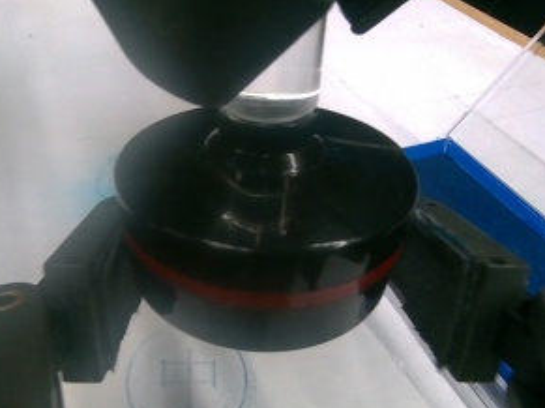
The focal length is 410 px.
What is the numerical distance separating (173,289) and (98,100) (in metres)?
0.19

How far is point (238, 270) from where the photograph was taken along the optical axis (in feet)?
0.22

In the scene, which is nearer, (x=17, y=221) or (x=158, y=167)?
(x=158, y=167)

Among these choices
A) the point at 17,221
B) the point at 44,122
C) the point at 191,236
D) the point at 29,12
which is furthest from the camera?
the point at 29,12

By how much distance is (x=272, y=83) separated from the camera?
0.06m

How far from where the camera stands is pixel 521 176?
0.25 meters

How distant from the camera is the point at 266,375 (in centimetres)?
13.7

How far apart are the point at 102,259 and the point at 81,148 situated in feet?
0.49

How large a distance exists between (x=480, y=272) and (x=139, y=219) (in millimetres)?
54

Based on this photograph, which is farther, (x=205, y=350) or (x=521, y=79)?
(x=521, y=79)

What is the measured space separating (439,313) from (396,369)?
0.09 meters

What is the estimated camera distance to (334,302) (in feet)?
0.24

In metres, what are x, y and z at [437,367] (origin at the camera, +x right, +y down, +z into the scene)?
(0.059, 0.060, 0.153)

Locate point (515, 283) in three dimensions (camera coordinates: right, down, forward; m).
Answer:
(0.038, 0.013, 0.068)

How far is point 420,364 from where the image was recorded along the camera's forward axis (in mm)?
153

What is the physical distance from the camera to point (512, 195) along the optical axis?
0.21 metres

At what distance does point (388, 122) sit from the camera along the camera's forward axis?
267 millimetres

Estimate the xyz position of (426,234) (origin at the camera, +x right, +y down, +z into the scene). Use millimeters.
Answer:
(28, 6, 79)

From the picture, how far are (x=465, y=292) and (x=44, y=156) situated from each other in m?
0.19

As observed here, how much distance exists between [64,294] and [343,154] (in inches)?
2.10

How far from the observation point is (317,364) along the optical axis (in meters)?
0.14

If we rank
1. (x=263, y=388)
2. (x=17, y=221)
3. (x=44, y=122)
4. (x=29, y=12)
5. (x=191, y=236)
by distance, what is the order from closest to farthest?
1. (x=191, y=236)
2. (x=263, y=388)
3. (x=17, y=221)
4. (x=44, y=122)
5. (x=29, y=12)
